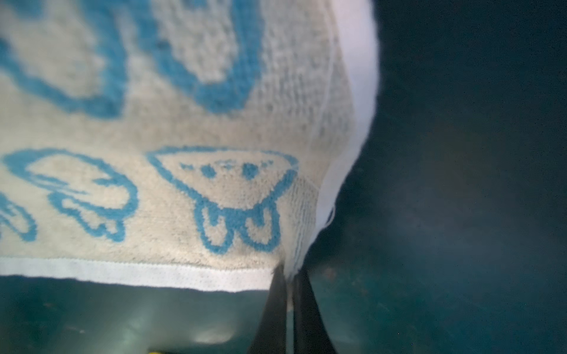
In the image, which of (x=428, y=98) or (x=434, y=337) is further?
(x=434, y=337)

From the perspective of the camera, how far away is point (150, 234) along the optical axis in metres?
0.087

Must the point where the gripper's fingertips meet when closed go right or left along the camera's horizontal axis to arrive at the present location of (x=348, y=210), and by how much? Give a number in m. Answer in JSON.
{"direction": "right", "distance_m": 0.027}

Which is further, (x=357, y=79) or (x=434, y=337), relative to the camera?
(x=434, y=337)

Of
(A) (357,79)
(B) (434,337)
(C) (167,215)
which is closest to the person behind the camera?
(A) (357,79)

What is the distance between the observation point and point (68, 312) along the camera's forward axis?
0.127 m

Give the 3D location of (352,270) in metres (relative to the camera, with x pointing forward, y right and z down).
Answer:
(0.094, 0.032, 0.048)

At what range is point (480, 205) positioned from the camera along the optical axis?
76 millimetres

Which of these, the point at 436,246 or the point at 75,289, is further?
the point at 75,289

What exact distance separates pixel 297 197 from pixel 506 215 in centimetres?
8.2

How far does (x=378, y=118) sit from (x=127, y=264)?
0.417ft

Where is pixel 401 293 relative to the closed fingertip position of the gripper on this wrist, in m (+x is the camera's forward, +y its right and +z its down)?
(0.003, 0.058, 0.009)

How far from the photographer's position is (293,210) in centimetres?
7.7

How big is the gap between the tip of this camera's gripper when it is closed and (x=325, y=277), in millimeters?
21

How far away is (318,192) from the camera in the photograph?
0.249ft

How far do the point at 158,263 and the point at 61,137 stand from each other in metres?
0.062

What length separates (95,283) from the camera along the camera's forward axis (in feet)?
0.371

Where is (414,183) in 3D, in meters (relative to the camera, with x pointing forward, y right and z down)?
(0.074, 0.049, 0.007)

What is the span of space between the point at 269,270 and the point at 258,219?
0.093ft

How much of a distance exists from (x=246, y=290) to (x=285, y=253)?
0.127 ft

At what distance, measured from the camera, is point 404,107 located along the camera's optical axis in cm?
6.5

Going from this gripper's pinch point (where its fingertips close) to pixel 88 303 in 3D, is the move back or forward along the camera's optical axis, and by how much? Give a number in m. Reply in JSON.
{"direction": "forward", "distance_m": 0.027}

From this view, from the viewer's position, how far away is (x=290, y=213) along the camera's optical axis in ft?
0.255

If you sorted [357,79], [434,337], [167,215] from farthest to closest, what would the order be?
[434,337]
[167,215]
[357,79]

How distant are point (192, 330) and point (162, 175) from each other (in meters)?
0.108

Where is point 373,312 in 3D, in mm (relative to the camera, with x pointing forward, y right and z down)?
(104, 46, 73)

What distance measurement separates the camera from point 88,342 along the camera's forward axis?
13.9 centimetres
